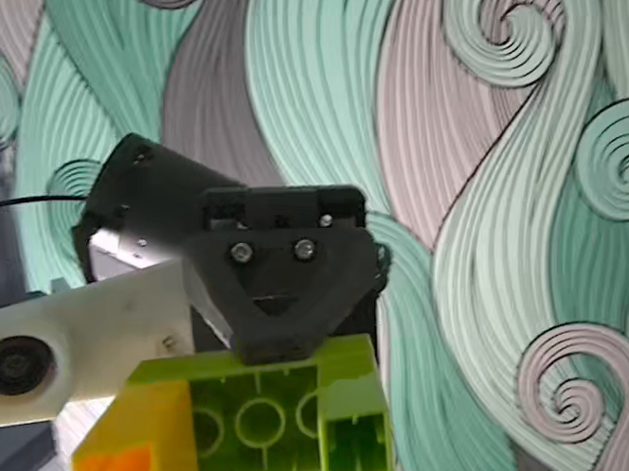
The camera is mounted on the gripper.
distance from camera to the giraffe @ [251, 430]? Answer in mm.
Its depth is about 177 mm.

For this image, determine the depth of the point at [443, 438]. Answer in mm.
The point at [443, 438] sits about 838 mm away.

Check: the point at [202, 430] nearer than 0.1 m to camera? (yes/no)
no

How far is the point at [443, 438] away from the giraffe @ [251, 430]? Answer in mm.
I get 718 mm.

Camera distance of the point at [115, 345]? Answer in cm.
It's 26.9 cm away.

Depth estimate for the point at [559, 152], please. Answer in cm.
About 69.6 cm from the camera.

